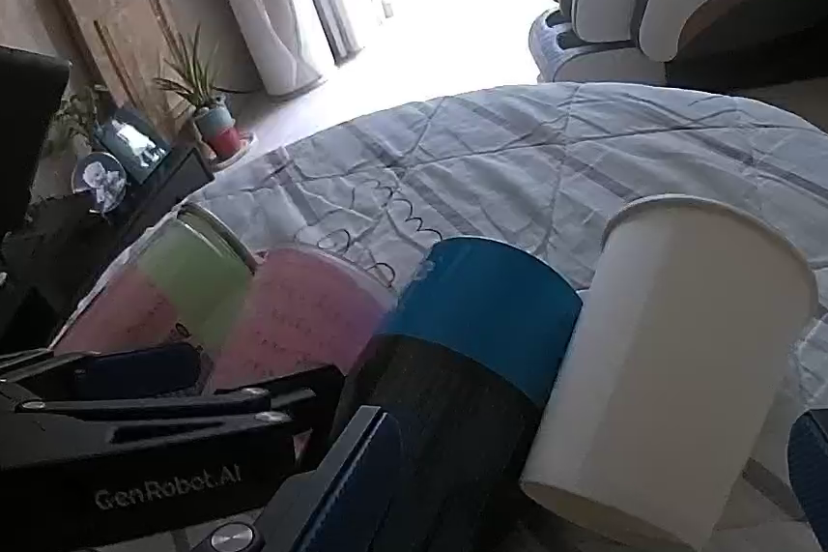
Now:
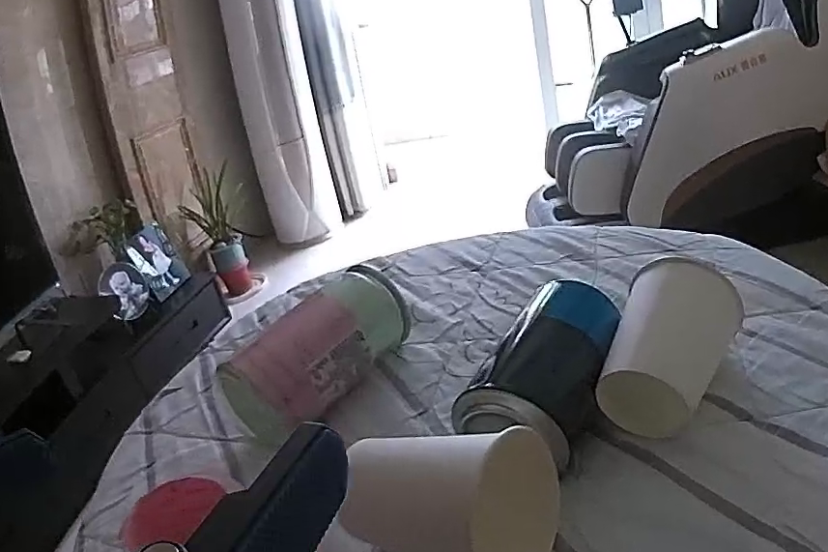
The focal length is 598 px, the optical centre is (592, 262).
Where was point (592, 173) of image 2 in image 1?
out of view
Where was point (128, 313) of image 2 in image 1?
[105, 205]
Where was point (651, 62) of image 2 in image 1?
out of view
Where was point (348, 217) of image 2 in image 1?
[341, 58]
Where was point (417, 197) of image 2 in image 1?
[414, 31]
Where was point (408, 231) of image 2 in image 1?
[403, 69]
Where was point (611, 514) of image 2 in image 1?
out of view
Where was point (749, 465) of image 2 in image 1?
out of view
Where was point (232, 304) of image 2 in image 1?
[220, 170]
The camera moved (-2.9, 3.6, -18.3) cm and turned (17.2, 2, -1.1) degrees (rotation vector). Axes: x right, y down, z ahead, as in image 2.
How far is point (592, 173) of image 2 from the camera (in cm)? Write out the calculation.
Same point in image 1: out of view, so can't triangulate
Depth by eye ≈ 185.7 cm
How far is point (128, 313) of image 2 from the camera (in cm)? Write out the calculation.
Same point in image 1: (105, 205)
Lens distortion: too large to triangulate
Depth by eye ≈ 144.5 cm
